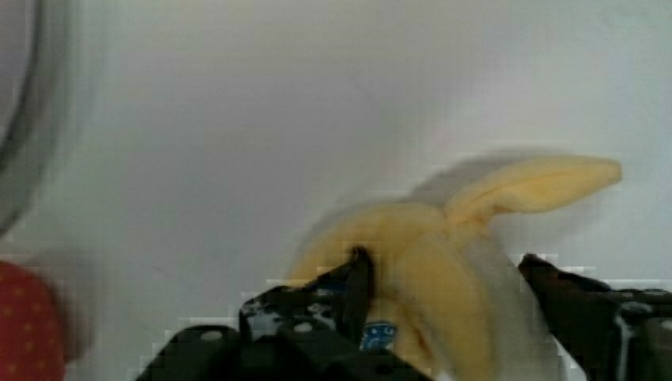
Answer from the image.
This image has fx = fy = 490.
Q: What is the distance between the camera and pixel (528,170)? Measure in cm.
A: Maybe 16.6 cm.
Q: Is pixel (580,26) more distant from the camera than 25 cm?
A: No.
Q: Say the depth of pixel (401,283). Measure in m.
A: That's 0.161 m.
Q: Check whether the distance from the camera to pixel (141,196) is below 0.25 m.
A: Yes.
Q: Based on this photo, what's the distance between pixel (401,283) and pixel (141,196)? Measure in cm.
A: The distance is about 9.7 cm.
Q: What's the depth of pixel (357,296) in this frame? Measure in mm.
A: Close to 136 mm.
